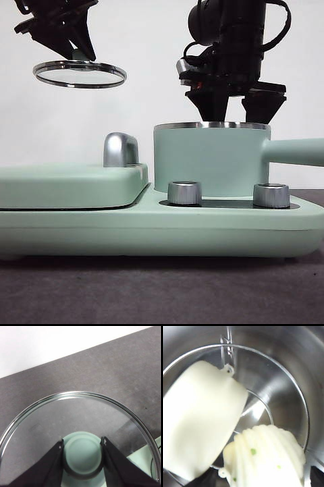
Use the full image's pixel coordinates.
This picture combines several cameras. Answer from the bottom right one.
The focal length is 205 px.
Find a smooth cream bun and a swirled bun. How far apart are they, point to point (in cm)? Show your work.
Smooth cream bun: at (192, 431), depth ≈ 10.0 cm
Swirled bun: at (266, 470), depth ≈ 11.4 cm
Gap across the image ≈ 4.2 cm
Depth gap = 11.4 - 10.0 = 1.4 cm
Distance = sqrt(gap across the image^2 + depth gap^2) = sqrt(4.2^2 + 1.4^2) = 4.4 cm
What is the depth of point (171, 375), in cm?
17.5
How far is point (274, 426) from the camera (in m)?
0.128
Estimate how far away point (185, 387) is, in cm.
9.8
